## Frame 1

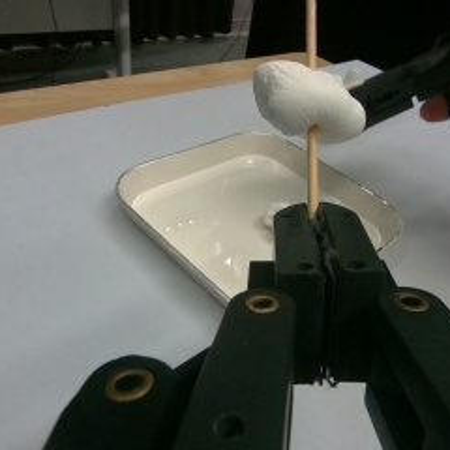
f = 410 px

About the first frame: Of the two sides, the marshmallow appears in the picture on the right.
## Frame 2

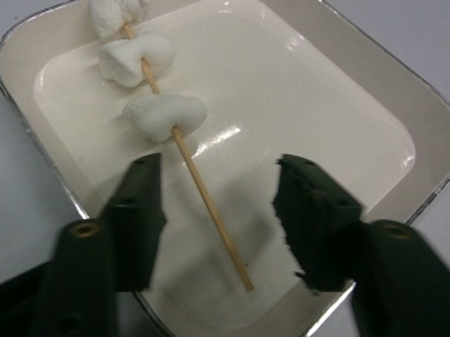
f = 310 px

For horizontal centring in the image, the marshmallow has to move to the right.
